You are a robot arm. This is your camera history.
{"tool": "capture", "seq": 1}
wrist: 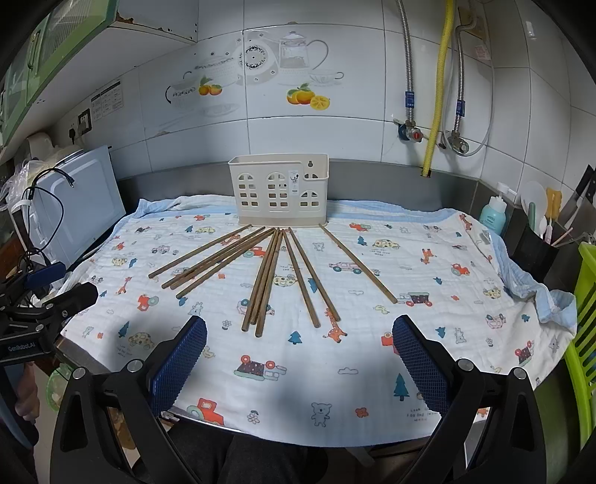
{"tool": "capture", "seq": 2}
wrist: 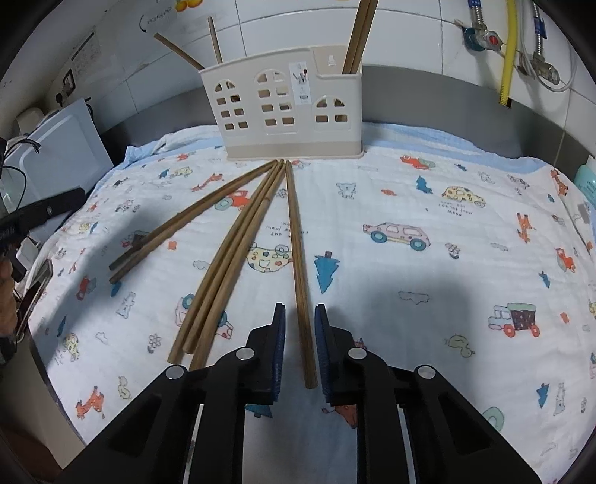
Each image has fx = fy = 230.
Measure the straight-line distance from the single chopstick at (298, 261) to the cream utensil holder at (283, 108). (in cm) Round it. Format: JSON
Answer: {"answer_cm": 18}
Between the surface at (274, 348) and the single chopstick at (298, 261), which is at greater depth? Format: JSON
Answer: {"answer": "single chopstick at (298, 261)"}
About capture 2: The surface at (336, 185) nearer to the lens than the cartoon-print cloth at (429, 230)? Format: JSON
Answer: {"answer": false}
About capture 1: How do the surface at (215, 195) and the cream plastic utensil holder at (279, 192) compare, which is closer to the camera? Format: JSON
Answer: {"answer": "cream plastic utensil holder at (279, 192)"}
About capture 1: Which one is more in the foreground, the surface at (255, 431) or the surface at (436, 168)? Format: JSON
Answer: {"answer": "surface at (255, 431)"}
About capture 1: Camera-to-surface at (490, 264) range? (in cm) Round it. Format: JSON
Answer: {"answer_cm": 35}
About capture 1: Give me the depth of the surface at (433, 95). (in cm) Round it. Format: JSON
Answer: {"answer_cm": 38}
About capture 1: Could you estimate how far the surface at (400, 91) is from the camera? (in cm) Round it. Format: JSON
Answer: {"answer_cm": 40}
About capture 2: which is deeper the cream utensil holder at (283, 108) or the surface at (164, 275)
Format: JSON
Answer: {"answer": "cream utensil holder at (283, 108)"}
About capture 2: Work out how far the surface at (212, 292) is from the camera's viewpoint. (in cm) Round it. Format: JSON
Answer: {"answer_cm": 16}
